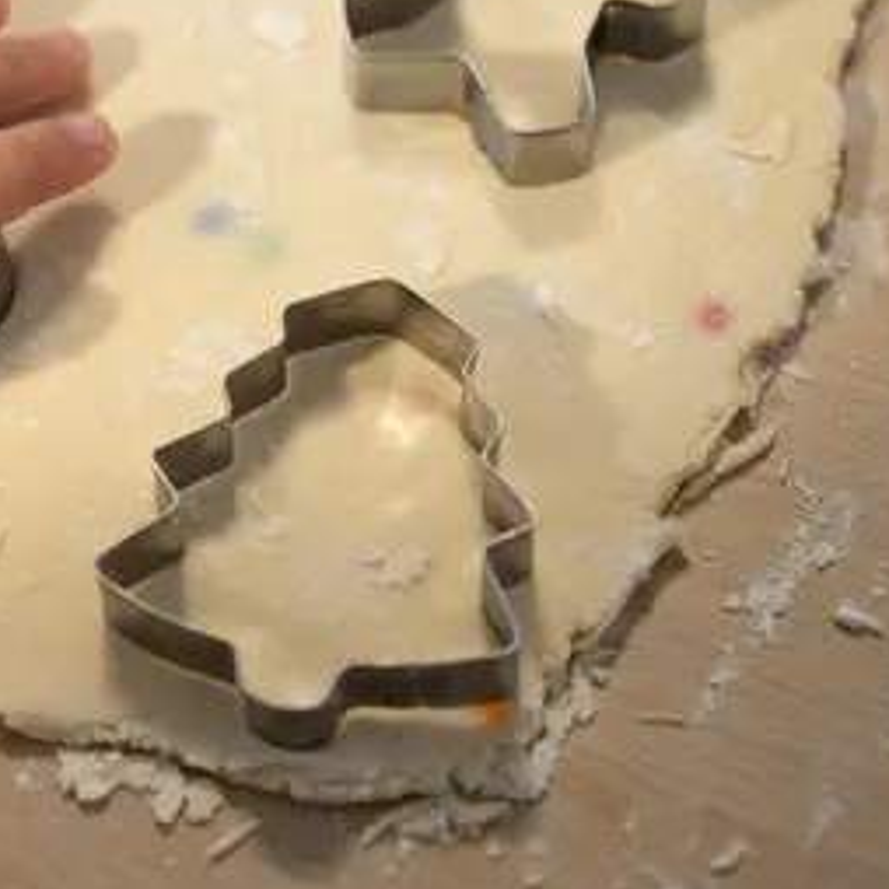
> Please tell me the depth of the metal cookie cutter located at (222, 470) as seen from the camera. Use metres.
0.604
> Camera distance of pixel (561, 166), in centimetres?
62.9
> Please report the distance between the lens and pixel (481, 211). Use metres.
0.629
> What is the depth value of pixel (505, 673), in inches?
22.3
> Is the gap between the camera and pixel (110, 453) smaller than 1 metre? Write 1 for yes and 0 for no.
1
